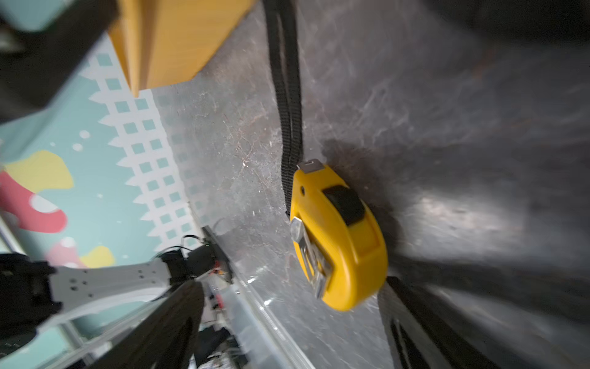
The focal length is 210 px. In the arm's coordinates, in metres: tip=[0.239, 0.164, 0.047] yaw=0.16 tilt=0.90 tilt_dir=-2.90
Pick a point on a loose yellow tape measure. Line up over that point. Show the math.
Loose yellow tape measure: at (344, 243)
Going straight down, the gripper lands at: (352, 248)
Gap right in the image ≈ 0.016 m, ignoring height (the point only appears left of the landing spot because of the viewpoint)
Gap up in the image ≈ 0.039 m
Image right, in the arm's axes = (cos(yaw), sin(yaw)) = (cos(0.16), sin(0.16)) = (0.987, 0.159)
Image up, in the arm's axes = (-sin(yaw), cos(yaw)) = (-0.159, 0.987)
Move = gap right × image right + gap up × image up = 0.016 × (0.987, 0.159) + 0.039 × (-0.159, 0.987) = (0.010, 0.041) m
Goal = tip + move = (0.239, 0.164) + (0.010, 0.041) = (0.249, 0.205) m
Distance to move = √(0.010² + 0.041²) = 0.042 m
Lined up before the move (within 0.02 m)? 0.042 ≥ 0.02, so no
